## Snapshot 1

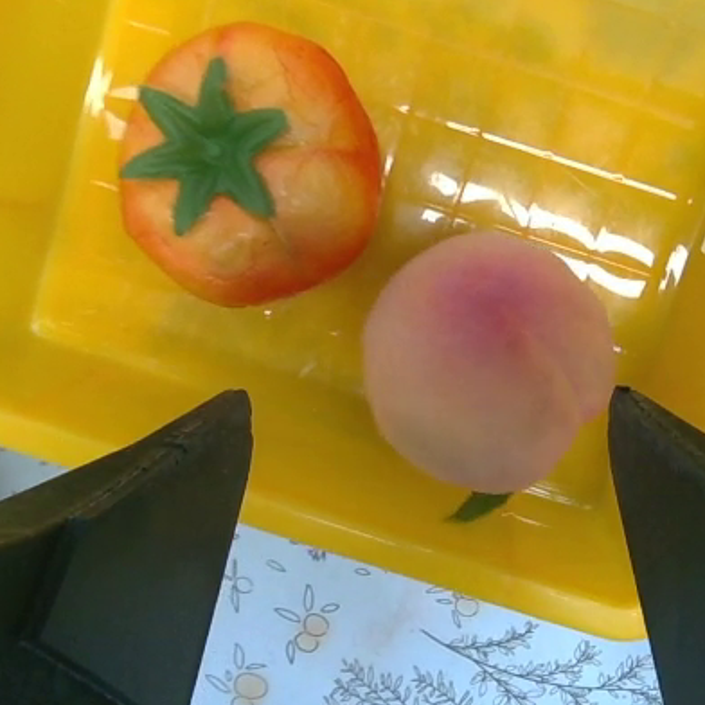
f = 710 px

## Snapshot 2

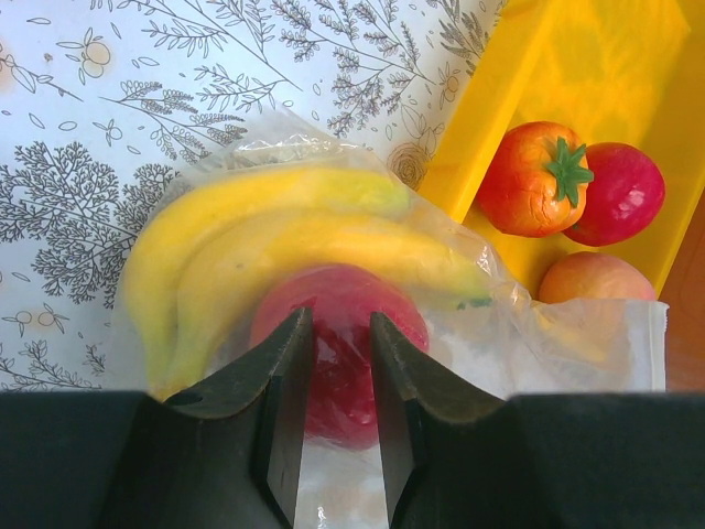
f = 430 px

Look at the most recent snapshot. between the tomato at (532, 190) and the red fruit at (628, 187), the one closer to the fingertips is the tomato.
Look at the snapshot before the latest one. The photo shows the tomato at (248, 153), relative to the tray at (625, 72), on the left.
